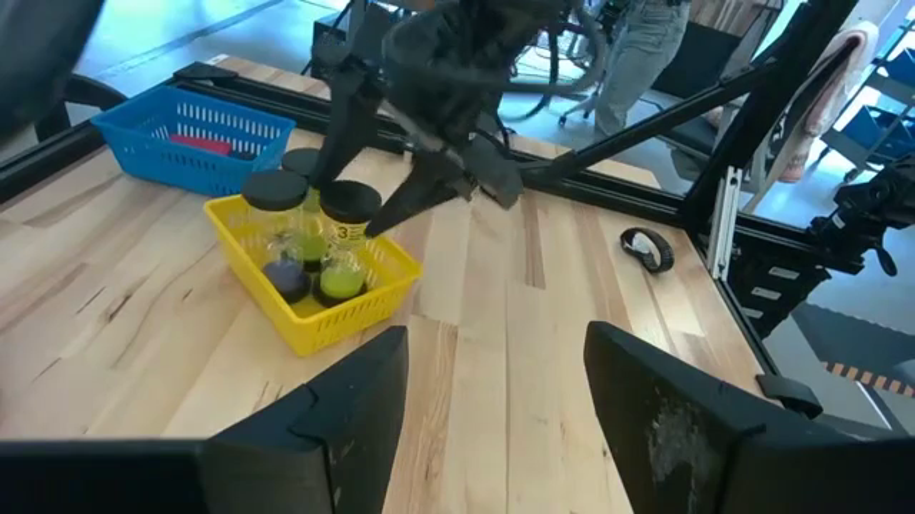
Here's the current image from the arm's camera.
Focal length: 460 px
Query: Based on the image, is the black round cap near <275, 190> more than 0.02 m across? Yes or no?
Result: Yes.
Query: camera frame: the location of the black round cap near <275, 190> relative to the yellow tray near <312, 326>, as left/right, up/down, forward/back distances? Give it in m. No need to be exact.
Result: Left 0.03 m, then up 0.09 m, then forward 0.01 m.
